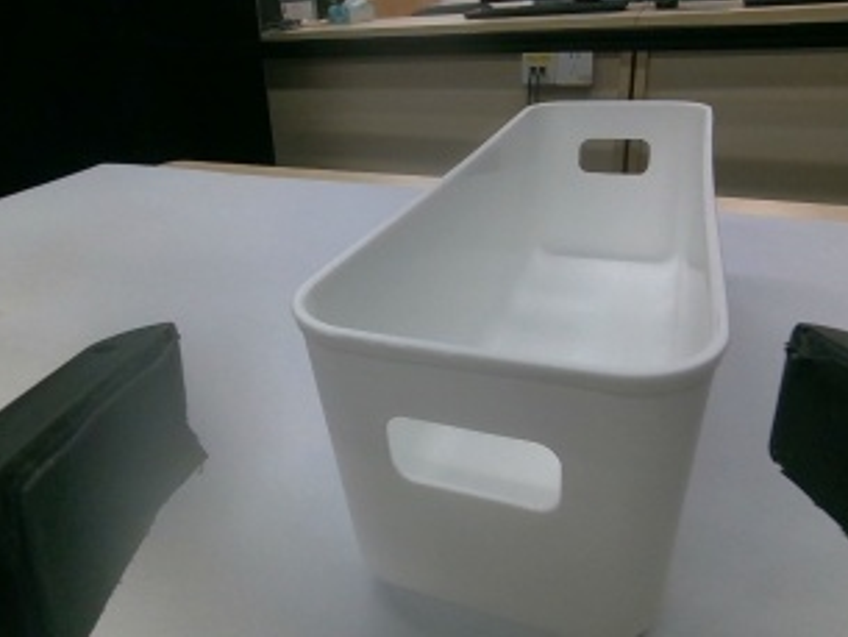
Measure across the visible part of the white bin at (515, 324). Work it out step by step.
Actual size ≈ 8.5 cm
Edge pixels: (315, 369), (713, 369)
Size in the image = 713 - 315 = 398 px
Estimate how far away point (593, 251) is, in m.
0.38
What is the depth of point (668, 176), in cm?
35.1
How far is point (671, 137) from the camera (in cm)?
33.8
